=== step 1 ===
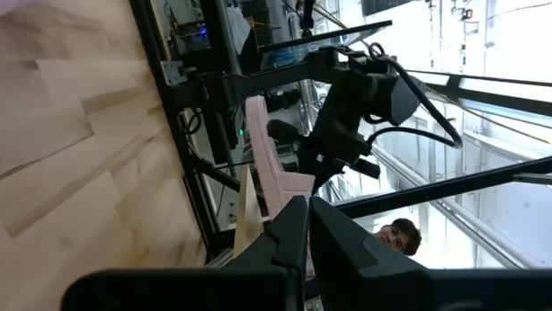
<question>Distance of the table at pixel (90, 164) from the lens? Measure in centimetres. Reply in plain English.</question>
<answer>Relative to the camera, the table at pixel (90, 164) sits at a depth of 33.9 cm.</answer>
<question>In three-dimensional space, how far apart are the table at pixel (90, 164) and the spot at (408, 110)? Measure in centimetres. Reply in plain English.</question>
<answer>The table at pixel (90, 164) and the spot at (408, 110) are 39.9 cm apart.</answer>
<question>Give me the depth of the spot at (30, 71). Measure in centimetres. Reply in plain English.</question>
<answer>The camera sees the spot at (30, 71) at a depth of 27.9 cm.</answer>
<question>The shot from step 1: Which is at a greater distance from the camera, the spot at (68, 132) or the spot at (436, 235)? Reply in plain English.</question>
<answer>Between the spot at (436, 235) and the spot at (68, 132), the one that lies farther from the camera is the spot at (436, 235).</answer>
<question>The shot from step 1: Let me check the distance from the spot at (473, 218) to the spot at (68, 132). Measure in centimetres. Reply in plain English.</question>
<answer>Taking depth into account, the spot at (473, 218) and the spot at (68, 132) are 334.6 cm apart.</answer>
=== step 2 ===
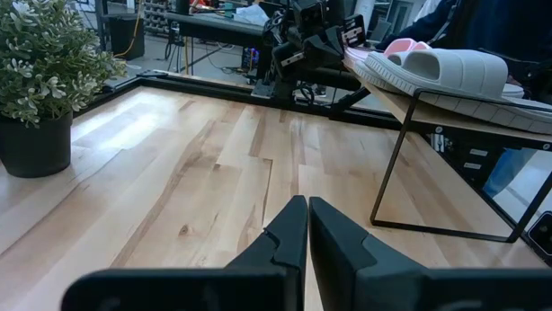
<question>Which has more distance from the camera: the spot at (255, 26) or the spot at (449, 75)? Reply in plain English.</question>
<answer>Checking the spot at (449, 75) against the spot at (255, 26), the farther from the camera turns out to be the spot at (255, 26).</answer>
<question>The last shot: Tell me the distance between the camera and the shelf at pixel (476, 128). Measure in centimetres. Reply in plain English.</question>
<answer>The distance from the camera to the shelf at pixel (476, 128) is 33.3 cm.</answer>
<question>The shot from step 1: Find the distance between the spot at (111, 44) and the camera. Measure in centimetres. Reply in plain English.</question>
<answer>Measured from the camera, the spot at (111, 44) is 45.4 cm away.</answer>
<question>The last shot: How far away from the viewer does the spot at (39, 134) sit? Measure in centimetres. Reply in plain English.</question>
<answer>The camera's distance to the spot at (39, 134) comes out to 32.9 cm.</answer>
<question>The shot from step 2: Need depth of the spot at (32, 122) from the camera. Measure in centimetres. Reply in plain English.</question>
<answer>The distance between the lens and the spot at (32, 122) is 30.0 cm.</answer>
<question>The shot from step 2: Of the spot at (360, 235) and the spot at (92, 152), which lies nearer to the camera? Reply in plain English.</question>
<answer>Depth-wise, of the spot at (360, 235) and the spot at (92, 152), the nearer is the spot at (360, 235).</answer>
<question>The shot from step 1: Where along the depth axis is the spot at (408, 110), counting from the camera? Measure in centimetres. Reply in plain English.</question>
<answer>The range from the camera to the spot at (408, 110) is 38.0 cm.</answer>
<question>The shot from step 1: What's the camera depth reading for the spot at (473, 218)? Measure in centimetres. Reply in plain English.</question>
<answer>By my estimate, the spot at (473, 218) is 278.9 cm from the camera.</answer>
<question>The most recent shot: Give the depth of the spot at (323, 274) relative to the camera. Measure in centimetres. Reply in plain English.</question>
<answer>The camera depth at the spot at (323, 274) is 8.1 cm.</answer>
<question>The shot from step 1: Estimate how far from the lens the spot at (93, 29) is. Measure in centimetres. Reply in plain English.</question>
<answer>The spot at (93, 29) appears at a camera distance of 40.9 cm.</answer>
